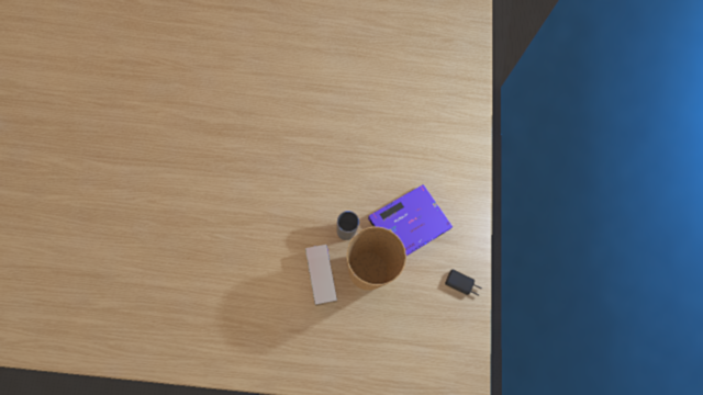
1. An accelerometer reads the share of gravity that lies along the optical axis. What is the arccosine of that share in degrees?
19 degrees
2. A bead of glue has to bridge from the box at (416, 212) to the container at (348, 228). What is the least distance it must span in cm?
2.7 centimeters
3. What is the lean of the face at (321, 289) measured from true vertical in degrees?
90 degrees
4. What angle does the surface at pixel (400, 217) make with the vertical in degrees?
90 degrees
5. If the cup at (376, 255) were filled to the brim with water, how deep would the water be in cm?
12.3 centimeters
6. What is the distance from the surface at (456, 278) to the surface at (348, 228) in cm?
19.9 centimeters
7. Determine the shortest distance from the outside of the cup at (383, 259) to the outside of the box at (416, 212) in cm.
1.4 centimeters
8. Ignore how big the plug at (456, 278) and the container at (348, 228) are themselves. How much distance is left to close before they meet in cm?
17.2 centimeters
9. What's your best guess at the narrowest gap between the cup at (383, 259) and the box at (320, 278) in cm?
2.7 centimeters
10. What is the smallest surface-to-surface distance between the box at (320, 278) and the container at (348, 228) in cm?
2.8 centimeters
